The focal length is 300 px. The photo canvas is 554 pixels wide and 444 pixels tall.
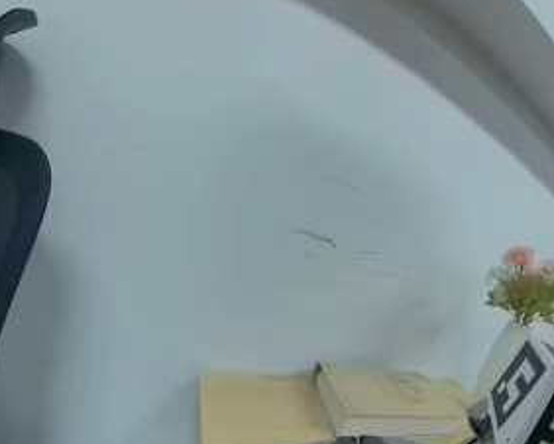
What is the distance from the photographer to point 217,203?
1.468ft

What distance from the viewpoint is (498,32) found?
45.5 centimetres

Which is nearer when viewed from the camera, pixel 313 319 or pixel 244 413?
pixel 244 413

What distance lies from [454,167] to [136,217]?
570mm

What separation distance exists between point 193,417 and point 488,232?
28.49 inches

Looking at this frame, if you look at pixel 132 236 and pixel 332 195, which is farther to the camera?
pixel 332 195

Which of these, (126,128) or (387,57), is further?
(387,57)

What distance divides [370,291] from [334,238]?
12.4cm

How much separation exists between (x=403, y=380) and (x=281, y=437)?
0.260m

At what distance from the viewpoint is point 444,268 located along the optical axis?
1.804 ft

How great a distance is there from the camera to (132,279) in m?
0.425

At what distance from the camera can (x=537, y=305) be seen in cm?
36.8

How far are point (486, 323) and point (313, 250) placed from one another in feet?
1.727

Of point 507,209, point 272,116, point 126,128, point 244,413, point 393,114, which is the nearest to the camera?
point 244,413

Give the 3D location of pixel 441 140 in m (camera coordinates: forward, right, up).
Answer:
(0.527, 0.308, 0.174)

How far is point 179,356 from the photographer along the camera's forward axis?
44.2cm

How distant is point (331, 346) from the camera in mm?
497

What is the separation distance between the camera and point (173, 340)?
43.9cm

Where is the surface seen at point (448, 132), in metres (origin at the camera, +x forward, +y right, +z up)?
(0.529, 0.327, 0.195)

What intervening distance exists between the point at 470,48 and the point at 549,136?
1.224 feet

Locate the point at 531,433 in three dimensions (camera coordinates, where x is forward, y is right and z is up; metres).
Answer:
(0.090, 0.129, -0.108)

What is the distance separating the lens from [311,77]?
0.465 metres

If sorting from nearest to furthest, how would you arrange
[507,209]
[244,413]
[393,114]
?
[244,413] → [393,114] → [507,209]
